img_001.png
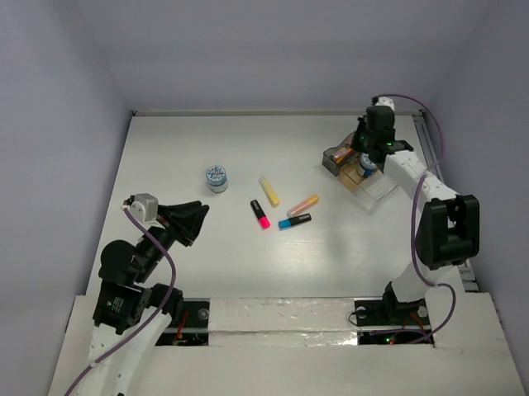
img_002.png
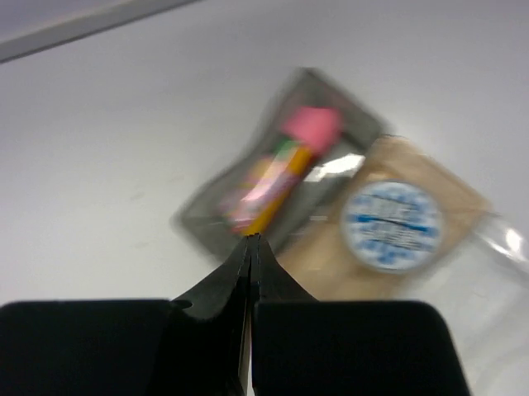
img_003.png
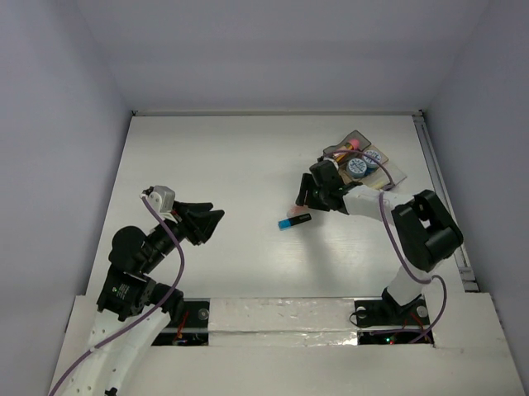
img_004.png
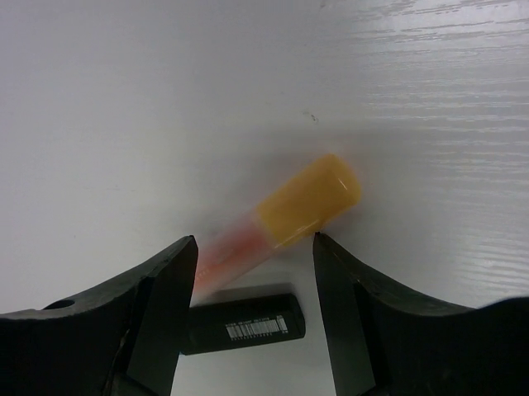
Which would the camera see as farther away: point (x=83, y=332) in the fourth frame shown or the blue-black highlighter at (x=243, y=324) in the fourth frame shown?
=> The farther one is the blue-black highlighter at (x=243, y=324) in the fourth frame shown.
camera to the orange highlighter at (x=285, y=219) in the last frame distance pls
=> Roughly 142 mm from the viewpoint.
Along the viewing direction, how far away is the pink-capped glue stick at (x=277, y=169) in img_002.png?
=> Close to 259 mm.
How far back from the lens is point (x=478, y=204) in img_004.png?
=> I'd say 125 mm.
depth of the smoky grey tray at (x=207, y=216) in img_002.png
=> It's 310 mm away.
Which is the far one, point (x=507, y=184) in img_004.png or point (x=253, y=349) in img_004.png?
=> Point (x=253, y=349) in img_004.png is farther.
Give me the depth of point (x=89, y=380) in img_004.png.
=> Point (x=89, y=380) in img_004.png sits about 63 mm away.
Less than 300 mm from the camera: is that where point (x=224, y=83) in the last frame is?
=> yes
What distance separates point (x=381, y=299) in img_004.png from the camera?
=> Estimated at 74 mm.
